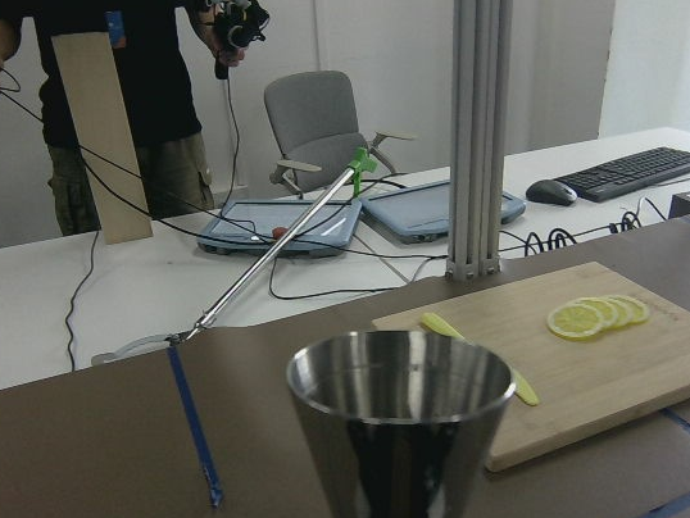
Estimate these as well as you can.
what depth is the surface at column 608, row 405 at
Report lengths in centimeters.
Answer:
Its depth is about 52.8 cm.
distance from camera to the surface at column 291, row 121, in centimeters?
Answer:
Looks like 223.1 cm.
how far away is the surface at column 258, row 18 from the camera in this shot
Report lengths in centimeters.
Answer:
About 120.5 cm.
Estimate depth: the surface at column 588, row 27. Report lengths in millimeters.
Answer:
The depth is 2443 mm.
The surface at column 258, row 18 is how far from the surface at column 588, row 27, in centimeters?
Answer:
Around 176.4 cm.
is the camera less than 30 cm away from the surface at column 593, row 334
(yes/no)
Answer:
No
